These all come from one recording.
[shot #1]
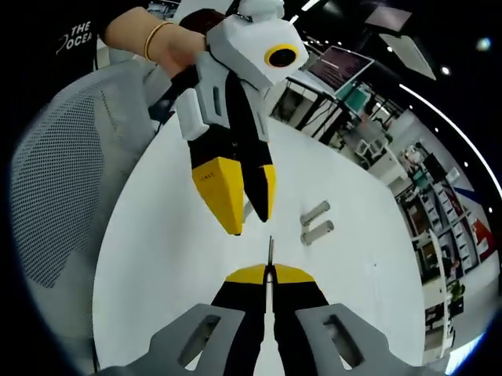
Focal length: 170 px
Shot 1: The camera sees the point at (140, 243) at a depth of 16 centimetres.
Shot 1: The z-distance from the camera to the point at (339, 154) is 65 centimetres.
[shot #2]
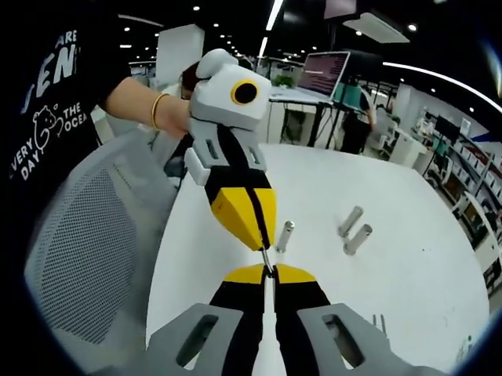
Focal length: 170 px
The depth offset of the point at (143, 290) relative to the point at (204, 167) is 8 centimetres.
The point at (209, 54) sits 12 centimetres from the camera.
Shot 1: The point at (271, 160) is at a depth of 14 centimetres.
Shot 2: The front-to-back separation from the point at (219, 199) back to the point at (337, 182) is 31 centimetres.
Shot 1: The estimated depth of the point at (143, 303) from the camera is 12 centimetres.
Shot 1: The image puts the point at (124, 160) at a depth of 22 centimetres.
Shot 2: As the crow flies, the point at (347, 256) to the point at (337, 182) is 23 centimetres.
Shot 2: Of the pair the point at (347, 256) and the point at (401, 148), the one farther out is the point at (401, 148).
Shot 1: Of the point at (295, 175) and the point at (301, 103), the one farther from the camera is the point at (301, 103).
